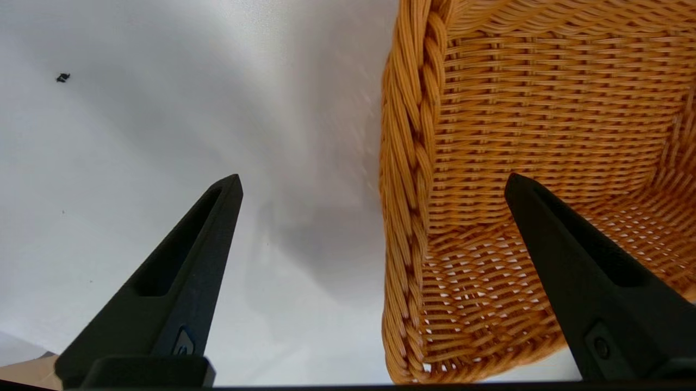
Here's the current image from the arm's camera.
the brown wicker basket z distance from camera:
22.4 cm
